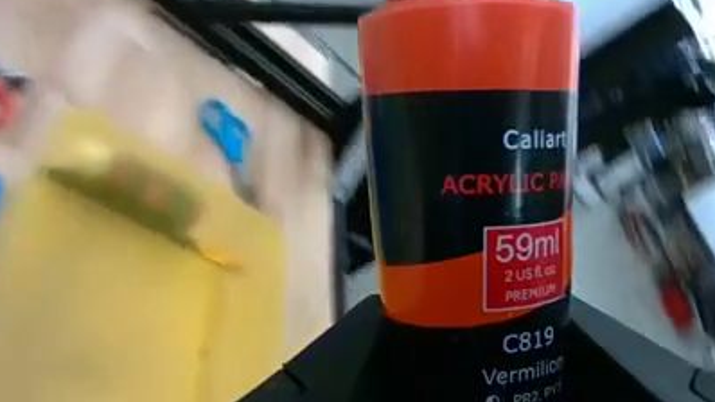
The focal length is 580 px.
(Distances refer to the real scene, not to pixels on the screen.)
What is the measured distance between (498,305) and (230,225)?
0.424 m

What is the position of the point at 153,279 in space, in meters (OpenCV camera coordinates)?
(-0.152, 0.059, 0.456)

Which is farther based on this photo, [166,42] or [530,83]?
[166,42]

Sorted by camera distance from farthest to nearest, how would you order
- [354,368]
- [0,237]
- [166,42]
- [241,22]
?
[241,22] → [166,42] → [0,237] → [354,368]

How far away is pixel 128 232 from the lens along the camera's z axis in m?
0.462

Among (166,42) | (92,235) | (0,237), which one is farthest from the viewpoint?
(166,42)

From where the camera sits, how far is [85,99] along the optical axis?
0.503 metres

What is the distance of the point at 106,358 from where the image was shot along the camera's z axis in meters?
0.394

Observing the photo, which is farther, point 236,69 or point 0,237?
point 236,69

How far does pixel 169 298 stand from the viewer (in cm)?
45.6

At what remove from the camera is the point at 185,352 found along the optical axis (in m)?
0.440

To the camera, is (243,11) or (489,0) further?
(243,11)

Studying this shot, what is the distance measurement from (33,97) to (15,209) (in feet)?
0.344

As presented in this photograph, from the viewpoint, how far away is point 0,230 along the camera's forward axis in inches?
15.31

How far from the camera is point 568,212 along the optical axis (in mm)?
85

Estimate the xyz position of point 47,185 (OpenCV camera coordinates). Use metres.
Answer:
(-0.216, -0.010, 0.432)

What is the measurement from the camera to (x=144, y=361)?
1.351 feet

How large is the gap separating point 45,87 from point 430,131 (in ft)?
1.573

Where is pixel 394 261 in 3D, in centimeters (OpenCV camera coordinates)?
(0.6, 0.9, 8.6)

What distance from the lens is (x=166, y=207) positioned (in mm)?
471

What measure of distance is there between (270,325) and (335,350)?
0.377m

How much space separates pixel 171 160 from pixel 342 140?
0.368 metres

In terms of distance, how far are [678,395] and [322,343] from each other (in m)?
0.046
